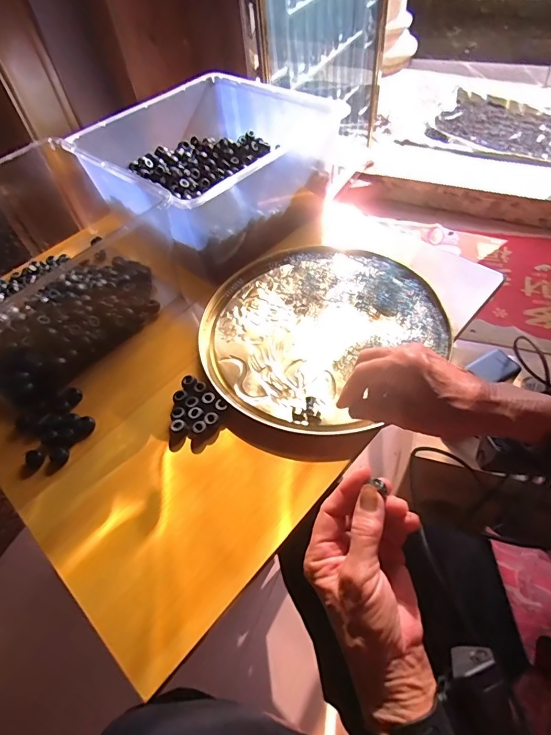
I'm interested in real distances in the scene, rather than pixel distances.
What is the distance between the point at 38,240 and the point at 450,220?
1.254 meters

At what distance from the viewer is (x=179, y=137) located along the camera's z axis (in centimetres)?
72.0

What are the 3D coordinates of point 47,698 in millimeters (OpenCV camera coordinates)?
(-626, 908, 1146)

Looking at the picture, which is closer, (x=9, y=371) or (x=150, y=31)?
(x=9, y=371)

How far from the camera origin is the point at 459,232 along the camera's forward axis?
4.564 feet

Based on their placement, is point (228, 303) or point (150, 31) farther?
point (150, 31)

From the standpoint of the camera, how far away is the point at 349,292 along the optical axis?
544mm

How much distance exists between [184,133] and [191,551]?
2.209ft

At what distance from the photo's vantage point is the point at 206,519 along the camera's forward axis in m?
0.391

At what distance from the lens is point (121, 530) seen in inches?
15.50

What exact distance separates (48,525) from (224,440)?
0.186 metres

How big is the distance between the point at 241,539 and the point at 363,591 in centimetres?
13.2

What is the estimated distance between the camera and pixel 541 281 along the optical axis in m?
1.219

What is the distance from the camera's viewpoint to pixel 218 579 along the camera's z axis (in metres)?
0.354

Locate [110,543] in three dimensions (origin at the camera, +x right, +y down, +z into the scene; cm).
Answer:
(-15.3, 16.3, 38.7)

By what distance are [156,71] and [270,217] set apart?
1.270ft

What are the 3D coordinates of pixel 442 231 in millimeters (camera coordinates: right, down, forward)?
(563, -455, 1405)

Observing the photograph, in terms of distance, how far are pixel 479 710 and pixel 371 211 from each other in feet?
4.949

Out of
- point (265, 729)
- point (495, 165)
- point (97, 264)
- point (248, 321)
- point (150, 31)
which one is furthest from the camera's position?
point (495, 165)

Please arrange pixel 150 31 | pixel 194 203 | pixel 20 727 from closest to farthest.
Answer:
pixel 194 203 → pixel 150 31 → pixel 20 727

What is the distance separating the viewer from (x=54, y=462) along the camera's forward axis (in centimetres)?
43.7

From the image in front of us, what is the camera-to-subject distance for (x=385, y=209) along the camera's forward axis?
5.027 ft

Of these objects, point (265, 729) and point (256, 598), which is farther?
point (256, 598)
